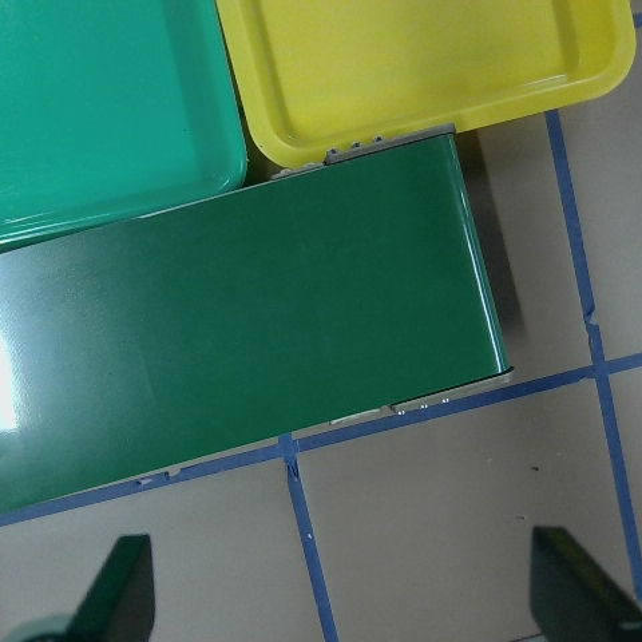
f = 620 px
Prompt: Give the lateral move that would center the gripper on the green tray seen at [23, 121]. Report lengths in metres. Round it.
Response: 0.20 to the left

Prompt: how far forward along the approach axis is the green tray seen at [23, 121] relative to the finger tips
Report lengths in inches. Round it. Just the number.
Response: 11

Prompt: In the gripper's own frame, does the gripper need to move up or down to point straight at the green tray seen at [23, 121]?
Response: up

